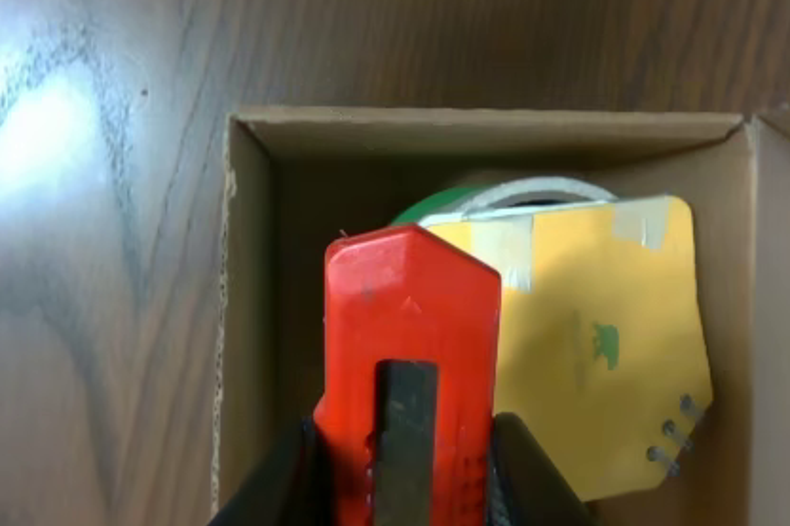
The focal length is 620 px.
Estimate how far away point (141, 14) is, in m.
0.23
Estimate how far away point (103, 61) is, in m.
0.23
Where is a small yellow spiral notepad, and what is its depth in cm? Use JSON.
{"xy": [604, 386], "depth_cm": 16.0}
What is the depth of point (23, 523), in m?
0.23
